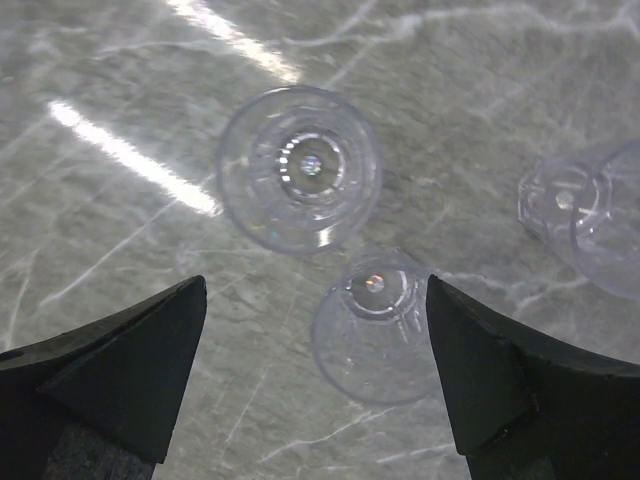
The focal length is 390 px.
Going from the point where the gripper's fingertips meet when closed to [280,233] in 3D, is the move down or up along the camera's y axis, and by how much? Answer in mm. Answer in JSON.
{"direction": "up", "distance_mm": 22}

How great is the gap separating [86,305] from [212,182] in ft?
0.490

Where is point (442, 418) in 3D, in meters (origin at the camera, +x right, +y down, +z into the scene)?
(0.095, 0.149, 0.323)

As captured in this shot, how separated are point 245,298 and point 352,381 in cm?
11.0

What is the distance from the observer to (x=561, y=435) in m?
0.062

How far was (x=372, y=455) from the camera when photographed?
334 millimetres

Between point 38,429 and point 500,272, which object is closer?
point 38,429

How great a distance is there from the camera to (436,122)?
10.65 inches

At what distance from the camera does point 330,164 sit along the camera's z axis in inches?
11.06

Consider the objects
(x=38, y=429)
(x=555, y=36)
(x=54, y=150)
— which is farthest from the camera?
(x=54, y=150)

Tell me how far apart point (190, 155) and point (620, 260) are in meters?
0.323

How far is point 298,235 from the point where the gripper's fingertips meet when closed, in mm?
146

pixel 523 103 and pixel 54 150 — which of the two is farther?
pixel 54 150

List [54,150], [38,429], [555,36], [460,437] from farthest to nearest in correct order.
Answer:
[54,150] → [555,36] → [460,437] → [38,429]

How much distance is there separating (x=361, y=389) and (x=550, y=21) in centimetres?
29.7

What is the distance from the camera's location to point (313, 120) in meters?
0.274

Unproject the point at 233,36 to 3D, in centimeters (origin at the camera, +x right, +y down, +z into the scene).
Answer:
(-6.4, -13.6, 26.5)

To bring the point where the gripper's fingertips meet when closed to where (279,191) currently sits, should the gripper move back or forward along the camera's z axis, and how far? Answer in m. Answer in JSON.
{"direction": "forward", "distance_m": 0.137}

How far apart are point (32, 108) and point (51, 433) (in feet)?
0.988

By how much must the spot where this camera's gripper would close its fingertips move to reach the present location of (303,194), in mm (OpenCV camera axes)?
(-12, -50, 137)

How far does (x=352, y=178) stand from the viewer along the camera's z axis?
282 mm

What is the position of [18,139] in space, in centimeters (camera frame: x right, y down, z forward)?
(-22.9, -7.3, 28.9)

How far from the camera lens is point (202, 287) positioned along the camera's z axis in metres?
0.145

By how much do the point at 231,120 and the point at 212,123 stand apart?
14mm

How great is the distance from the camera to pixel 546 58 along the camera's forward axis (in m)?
0.258

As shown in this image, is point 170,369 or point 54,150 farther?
point 54,150

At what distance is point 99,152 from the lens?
0.944 ft
